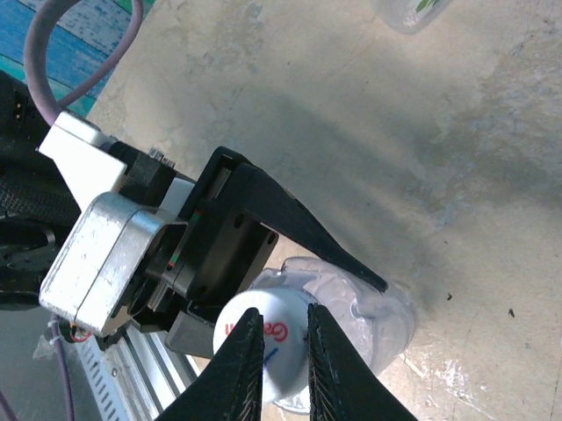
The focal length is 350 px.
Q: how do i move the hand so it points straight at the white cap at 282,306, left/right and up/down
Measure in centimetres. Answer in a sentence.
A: The move is 0.1 centimeters to the left and 0.5 centimeters up.
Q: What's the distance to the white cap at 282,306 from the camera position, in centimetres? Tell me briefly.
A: Approximately 9.5 centimeters.
